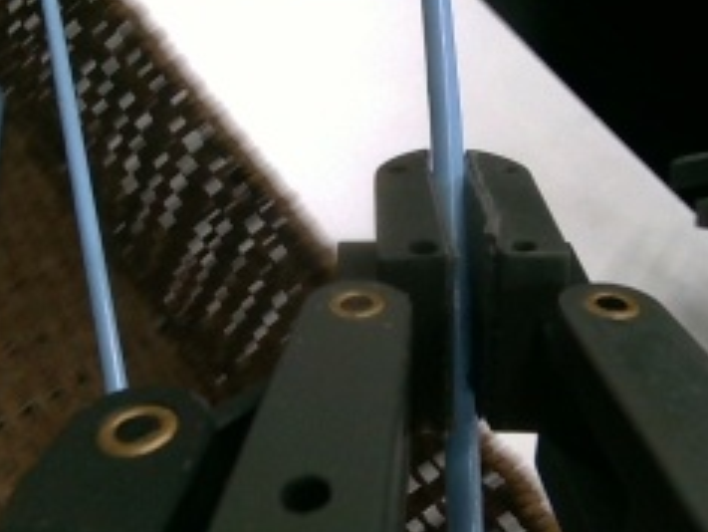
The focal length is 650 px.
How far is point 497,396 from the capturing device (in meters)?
0.09

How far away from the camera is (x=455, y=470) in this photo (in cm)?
9.8

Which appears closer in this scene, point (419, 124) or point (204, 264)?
point (204, 264)

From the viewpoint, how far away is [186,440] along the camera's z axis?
0.06 meters

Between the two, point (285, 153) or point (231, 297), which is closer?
point (231, 297)

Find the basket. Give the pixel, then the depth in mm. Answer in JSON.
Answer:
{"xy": [192, 192], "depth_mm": 251}

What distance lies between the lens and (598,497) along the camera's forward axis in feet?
0.23

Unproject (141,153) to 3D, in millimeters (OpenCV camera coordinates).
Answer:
(-84, -45, 266)

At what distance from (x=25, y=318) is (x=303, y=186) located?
7.08 inches

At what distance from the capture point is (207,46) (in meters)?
0.45

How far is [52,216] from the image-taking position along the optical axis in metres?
0.31

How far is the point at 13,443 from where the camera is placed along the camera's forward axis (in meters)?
0.25

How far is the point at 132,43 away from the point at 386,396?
0.22 metres

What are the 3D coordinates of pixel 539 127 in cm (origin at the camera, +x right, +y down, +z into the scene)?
(17.6, -13.2, 60.3)

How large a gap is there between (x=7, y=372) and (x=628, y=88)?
1.10m

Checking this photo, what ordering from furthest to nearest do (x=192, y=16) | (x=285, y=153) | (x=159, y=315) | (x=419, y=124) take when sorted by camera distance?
(x=419, y=124) > (x=192, y=16) > (x=285, y=153) > (x=159, y=315)

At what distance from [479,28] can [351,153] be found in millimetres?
310

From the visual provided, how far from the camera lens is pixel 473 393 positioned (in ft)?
0.32
